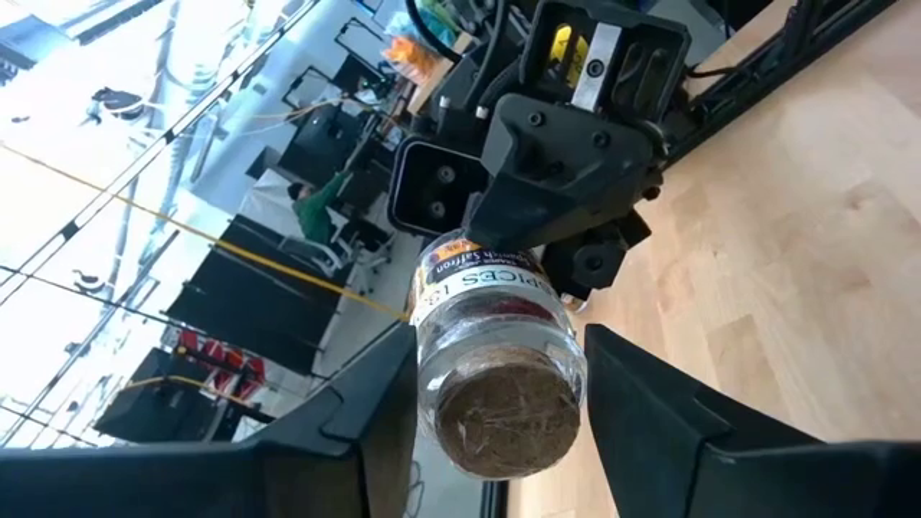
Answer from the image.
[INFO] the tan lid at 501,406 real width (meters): 0.03
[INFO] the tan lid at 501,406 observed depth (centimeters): 9
